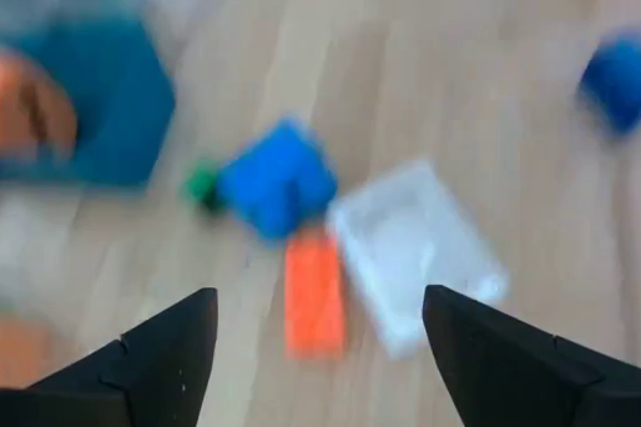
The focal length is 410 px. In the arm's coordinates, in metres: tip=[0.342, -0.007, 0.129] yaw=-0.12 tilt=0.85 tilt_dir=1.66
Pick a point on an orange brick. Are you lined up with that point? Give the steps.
Orange brick: pixel (314, 296)
Where the gripper would land if lowered straight down: (355, 371)
Offset right in the picture ≈ -0.019 m
Offset up in the picture ≈ 0.039 m
Picture right, in the arm's axes = (cos(yaw), sin(yaw)) = (cos(-0.12), sin(-0.12)) = (0.993, -0.120)
Picture up, in the arm's axes = (-sin(yaw), cos(yaw)) = (0.120, 0.993)
Move = offset right * picture right + offset up * picture up = -0.019 * (0.993, -0.120) + 0.039 * (0.120, 0.993) = (-0.014, 0.041) m
New position = tip + move = (0.342, -0.007) + (-0.014, 0.041) = (0.328, 0.034) m
Length of the move = sqrt((-0.014)^2 + 0.041^2) = 0.043 m
Lined up (within 0.02 m)? 0.043 >= 0.02, so no
